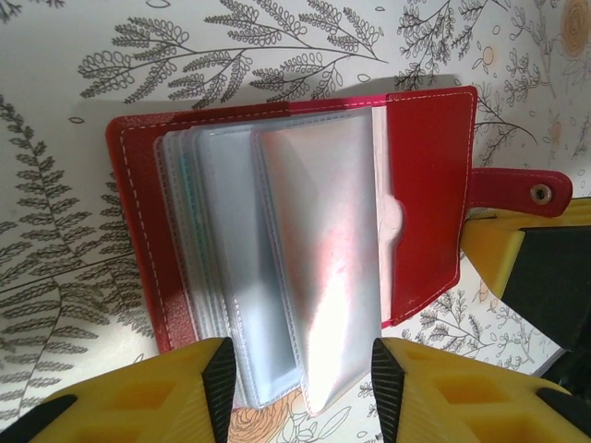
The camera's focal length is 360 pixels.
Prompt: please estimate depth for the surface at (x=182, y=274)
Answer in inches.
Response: Depth: 4.3 in.

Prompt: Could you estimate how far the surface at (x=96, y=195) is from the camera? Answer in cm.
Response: Looks like 9.9 cm.

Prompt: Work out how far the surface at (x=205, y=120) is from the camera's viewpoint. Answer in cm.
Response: Roughly 10.8 cm.

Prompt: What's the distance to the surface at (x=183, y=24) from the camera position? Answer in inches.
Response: That's 4.1 in.

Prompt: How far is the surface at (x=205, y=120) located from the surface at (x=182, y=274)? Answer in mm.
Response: They're about 47 mm apart.

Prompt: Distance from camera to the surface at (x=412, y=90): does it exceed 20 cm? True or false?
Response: false

